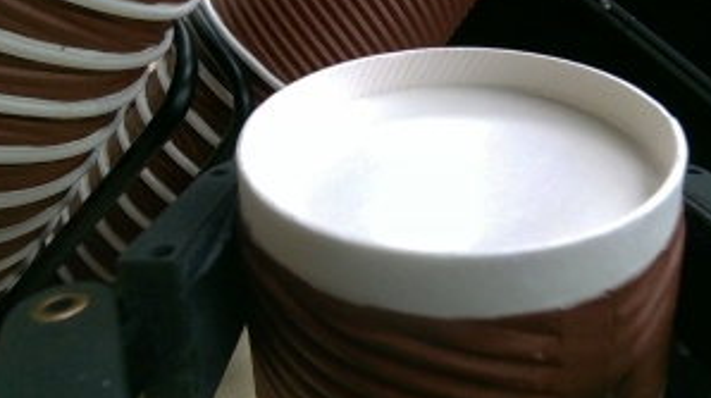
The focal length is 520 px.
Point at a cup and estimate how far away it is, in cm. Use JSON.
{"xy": [459, 172], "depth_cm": 8.1}
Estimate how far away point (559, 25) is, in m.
1.21
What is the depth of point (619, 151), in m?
0.08
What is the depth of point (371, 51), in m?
0.18
